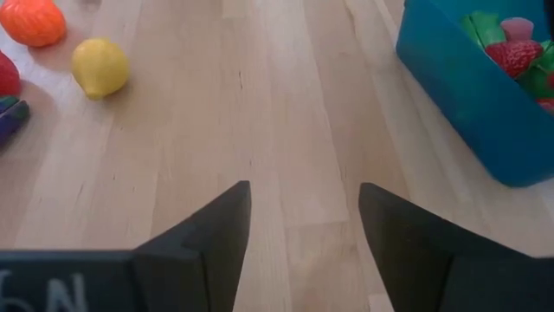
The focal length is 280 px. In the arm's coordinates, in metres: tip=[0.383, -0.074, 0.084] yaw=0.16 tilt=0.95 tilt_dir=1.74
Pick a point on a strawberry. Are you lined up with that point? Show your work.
Strawberry: pixel (512, 55)
Where the gripper would land, going straight down: (292, 260)
Offset right in the picture ≈ 0.171 m
Offset up in the picture ≈ 0.139 m
Picture right, in the arm's axes = (cos(yaw), sin(yaw)) = (cos(0.16), sin(0.16)) = (0.987, 0.159)
Picture up, in the arm's axes = (-sin(yaw), cos(yaw)) = (-0.159, 0.987)
Move = offset right × picture right + offset up × picture up = 0.171 × (0.987, 0.159) + 0.139 × (-0.159, 0.987) = (0.147, 0.164) m
Goal = tip + move = (0.383, -0.074) + (0.147, 0.164) = (0.530, 0.090) m
Length of the move = √(0.147² + 0.164²) = 0.220 m
Lined up (within 0.02 m)? 0.220 ≥ 0.02, so no
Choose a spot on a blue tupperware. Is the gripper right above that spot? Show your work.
Blue tupperware: pixel (503, 124)
Where the gripper would land, going straight down: (292, 260)
Offset right in the picture ≈ 0.145 m
Offset up in the picture ≈ 0.079 m
Picture right, in the arm's axes = (cos(yaw), sin(yaw)) = (cos(0.16), sin(0.16)) = (0.987, 0.159)
Picture up, in the arm's axes = (-sin(yaw), cos(yaw)) = (-0.159, 0.987)
Move = offset right × picture right + offset up × picture up = 0.145 × (0.987, 0.159) + 0.079 × (-0.159, 0.987) = (0.131, 0.101) m
Goal = tip + move = (0.383, -0.074) + (0.131, 0.101) = (0.514, 0.027) m
Length of the move = √(0.131² + 0.101²) = 0.165 m
Lined up (within 0.02 m)? 0.165 ≥ 0.02, so no
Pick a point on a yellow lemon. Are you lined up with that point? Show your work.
Yellow lemon: pixel (99, 61)
Where the gripper would land, going straight down: (292, 260)
Offset right in the picture ≈ -0.160 m
Offset up in the picture ≈ 0.146 m
Picture right, in the arm's axes = (cos(yaw), sin(yaw)) = (cos(0.16), sin(0.16)) = (0.987, 0.159)
Picture up, in the arm's axes = (-sin(yaw), cos(yaw)) = (-0.159, 0.987)
Move = offset right × picture right + offset up × picture up = -0.160 × (0.987, 0.159) + 0.146 × (-0.159, 0.987) = (-0.181, 0.119) m
Goal = tip + move = (0.383, -0.074) + (-0.181, 0.119) = (0.202, 0.045) m
Length of the move = √((-0.181)² + 0.119²) = 0.217 m
Lined up (within 0.02 m)? 0.217 ≥ 0.02, so no
